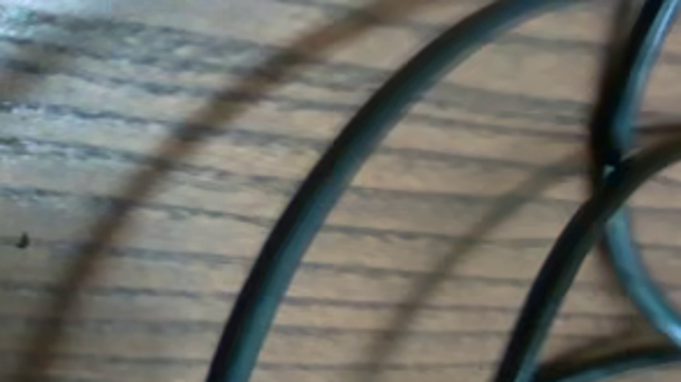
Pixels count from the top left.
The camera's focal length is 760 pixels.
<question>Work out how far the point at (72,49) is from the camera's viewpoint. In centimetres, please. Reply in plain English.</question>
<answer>About 7.9 centimeters.</answer>
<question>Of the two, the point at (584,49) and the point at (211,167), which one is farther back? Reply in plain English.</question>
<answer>It's the point at (584,49).</answer>
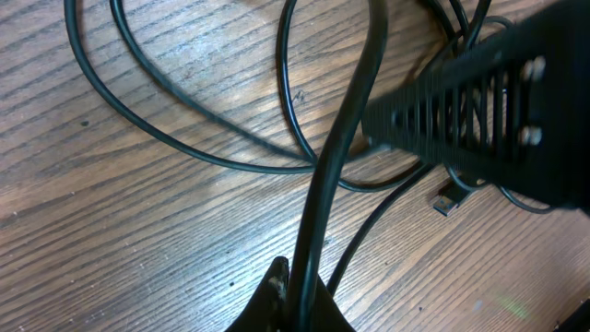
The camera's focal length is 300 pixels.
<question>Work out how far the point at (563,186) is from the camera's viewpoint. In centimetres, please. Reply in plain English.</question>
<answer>About 9.2 centimeters.</answer>
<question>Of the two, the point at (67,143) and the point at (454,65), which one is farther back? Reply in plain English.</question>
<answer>It's the point at (67,143).</answer>
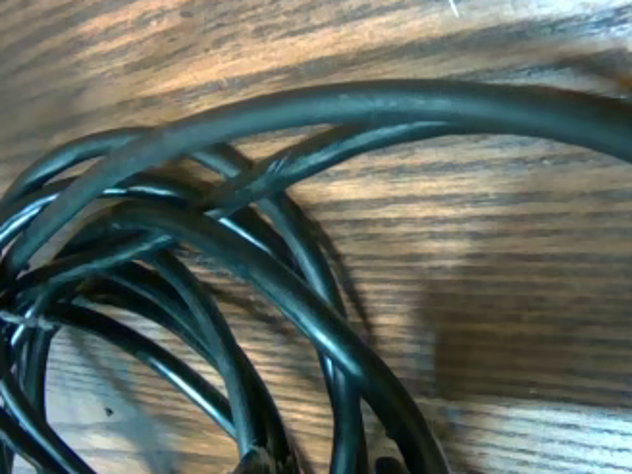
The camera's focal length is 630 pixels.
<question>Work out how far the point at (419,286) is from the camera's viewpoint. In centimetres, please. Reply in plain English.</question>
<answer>About 9.3 centimeters.</answer>
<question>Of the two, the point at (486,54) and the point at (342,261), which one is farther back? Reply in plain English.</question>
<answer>It's the point at (342,261).</answer>
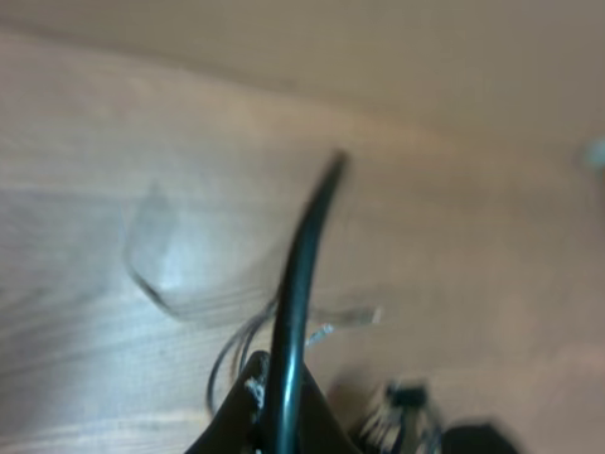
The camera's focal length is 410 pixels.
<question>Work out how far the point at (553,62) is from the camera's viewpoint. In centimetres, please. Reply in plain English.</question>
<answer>About 54.7 centimeters.</answer>
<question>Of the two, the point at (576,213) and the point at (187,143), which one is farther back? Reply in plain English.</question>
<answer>It's the point at (576,213).</answer>
